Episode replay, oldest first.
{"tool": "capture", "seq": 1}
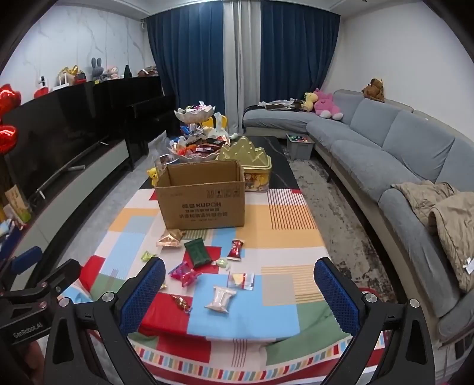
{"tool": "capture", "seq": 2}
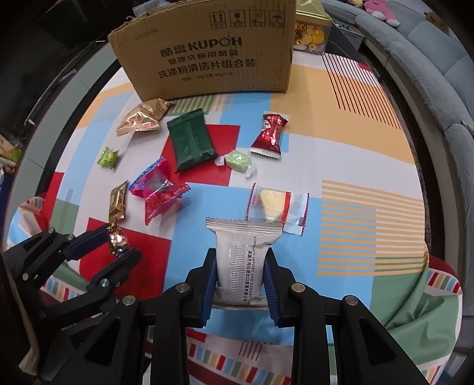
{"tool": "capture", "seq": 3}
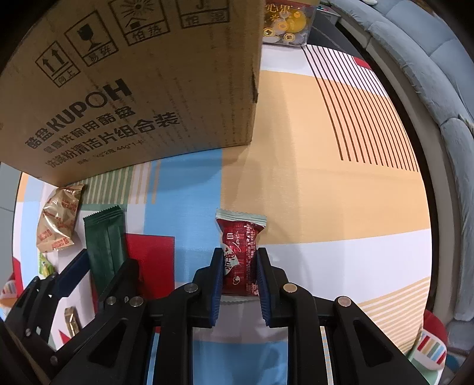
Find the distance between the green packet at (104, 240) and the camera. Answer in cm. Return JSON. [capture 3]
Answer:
{"result_cm": 12.3}
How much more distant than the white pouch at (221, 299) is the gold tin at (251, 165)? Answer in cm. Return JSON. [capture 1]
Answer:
{"result_cm": 29.1}
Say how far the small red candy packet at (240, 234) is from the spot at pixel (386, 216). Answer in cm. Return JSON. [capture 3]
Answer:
{"result_cm": 14.2}
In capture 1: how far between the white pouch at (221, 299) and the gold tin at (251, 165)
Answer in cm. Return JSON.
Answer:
{"result_cm": 44.1}
